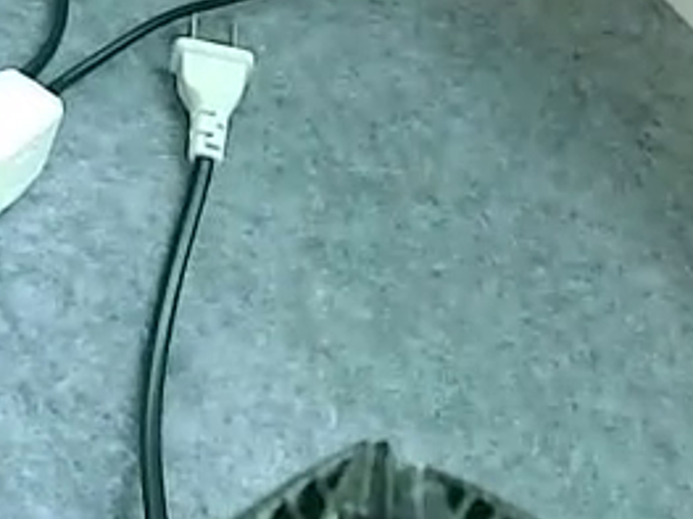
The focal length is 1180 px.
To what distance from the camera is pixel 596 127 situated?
36.2 cm

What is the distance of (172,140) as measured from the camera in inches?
12.44

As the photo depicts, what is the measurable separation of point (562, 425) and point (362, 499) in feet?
0.669

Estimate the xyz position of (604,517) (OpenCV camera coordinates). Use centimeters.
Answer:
(6.5, 6.6, 29.8)

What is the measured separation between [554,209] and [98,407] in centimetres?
14.1

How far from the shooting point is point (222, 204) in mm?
311

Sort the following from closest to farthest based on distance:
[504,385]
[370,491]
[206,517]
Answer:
[370,491]
[206,517]
[504,385]

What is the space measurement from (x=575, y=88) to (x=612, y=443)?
11.9cm

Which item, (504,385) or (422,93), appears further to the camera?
(422,93)

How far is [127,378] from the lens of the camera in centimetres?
28.2

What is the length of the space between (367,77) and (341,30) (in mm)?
17

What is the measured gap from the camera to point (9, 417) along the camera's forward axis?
270 millimetres

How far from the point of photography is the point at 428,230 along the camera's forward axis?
32.5 centimetres

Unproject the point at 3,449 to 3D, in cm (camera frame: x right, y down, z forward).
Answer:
(-7.2, 4.0, 26.7)

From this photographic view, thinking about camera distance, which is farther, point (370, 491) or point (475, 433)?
point (475, 433)

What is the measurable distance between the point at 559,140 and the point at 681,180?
0.042 m

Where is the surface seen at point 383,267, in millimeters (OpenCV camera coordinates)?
(10, 2, 316)

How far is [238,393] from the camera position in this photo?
287mm

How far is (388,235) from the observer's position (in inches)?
12.63

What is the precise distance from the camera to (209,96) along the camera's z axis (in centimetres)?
31.9

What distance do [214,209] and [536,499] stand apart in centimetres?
11.0

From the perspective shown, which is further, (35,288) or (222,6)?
(222,6)

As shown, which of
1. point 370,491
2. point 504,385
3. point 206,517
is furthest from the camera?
point 504,385
